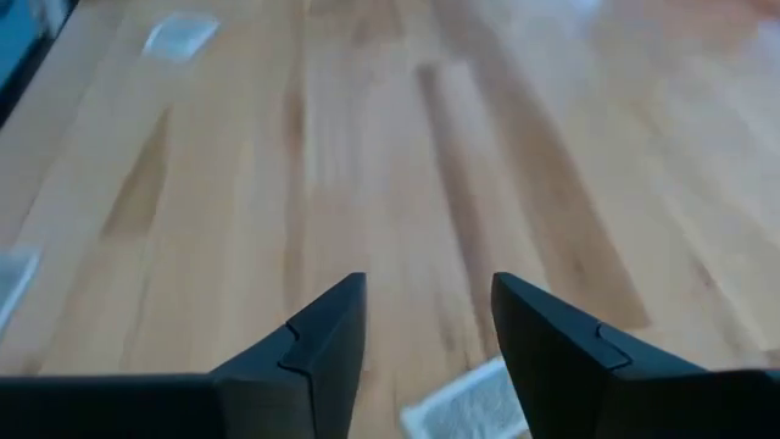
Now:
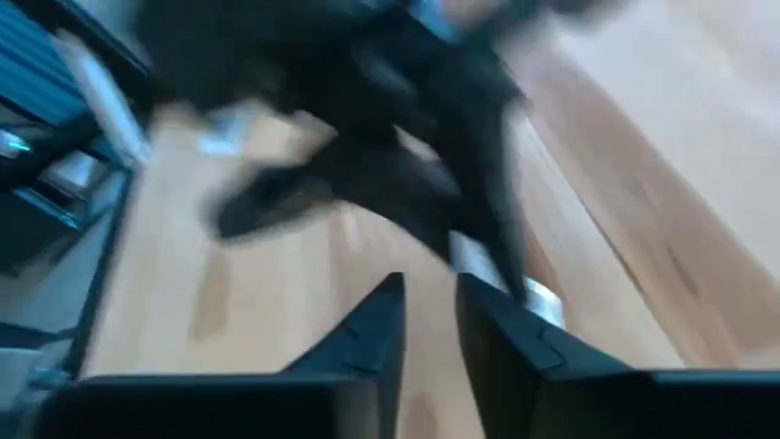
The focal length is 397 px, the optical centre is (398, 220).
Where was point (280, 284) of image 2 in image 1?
[225, 204]
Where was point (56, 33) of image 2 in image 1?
out of view
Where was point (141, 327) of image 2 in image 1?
[32, 210]
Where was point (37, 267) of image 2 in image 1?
out of view
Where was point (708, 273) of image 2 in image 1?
[599, 278]
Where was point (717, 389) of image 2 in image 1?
on the gripper
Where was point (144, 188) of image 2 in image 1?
[59, 62]
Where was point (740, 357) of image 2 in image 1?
hidden
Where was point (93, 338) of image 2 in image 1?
out of view
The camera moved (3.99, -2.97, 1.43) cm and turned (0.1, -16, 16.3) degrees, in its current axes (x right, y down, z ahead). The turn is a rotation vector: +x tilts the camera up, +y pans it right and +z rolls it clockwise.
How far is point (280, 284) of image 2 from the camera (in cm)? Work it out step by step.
Match in image 1: (225, 204)
Lens distortion: small
With the camera's turn undone = (225, 204) rotated by (-0.1, 16, -16.3) degrees = (346, 236)
Parallax in x = 346 - 280 = 66 px
Pixels from centre = 346 - 398 = -52 px
Depth = (focal length * move right - pixels from centre * move ahead) / parallax = (397 * 3.99 - (-52) * 1.43) / 66 = (1584.03 - (-74.36)) / 66 = 1658.39 / 66 = 25.1 cm
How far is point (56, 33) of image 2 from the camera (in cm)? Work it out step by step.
Match in image 1: out of view, so can't triangulate
Estimated depth: about 40.5 cm
